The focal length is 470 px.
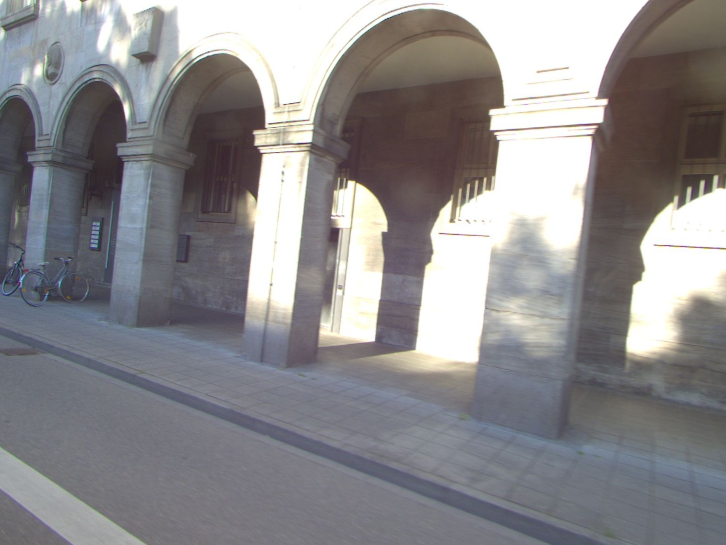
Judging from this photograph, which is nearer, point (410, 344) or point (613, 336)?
point (613, 336)

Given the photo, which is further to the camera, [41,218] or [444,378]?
[41,218]

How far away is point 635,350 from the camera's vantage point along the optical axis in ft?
24.3

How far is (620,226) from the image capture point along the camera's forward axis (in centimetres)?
764

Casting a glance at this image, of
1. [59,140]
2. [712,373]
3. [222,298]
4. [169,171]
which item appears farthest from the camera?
[222,298]

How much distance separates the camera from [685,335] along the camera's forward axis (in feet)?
23.2

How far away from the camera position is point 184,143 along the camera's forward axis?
9159mm

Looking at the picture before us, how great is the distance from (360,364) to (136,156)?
5.56 metres

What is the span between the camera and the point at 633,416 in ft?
19.8

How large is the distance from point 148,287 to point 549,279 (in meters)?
7.04

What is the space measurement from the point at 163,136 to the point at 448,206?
5.48 metres

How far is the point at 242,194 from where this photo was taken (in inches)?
483

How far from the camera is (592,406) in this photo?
634 centimetres

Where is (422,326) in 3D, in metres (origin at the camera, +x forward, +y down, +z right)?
(9.36, 1.04, 1.17)

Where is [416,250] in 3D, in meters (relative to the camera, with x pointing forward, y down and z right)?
(9.56, -0.42, 1.07)

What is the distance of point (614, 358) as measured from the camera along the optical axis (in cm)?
752

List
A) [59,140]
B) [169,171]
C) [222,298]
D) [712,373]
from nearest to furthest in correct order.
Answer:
[712,373] → [169,171] → [59,140] → [222,298]

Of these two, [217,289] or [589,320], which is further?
[217,289]

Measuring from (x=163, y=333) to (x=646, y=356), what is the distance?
26.3 feet

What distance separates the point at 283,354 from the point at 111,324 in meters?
4.14

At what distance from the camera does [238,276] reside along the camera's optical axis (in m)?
12.2

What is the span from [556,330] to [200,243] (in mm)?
10548

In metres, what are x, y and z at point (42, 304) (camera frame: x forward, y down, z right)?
(9.97, 0.64, -6.73)
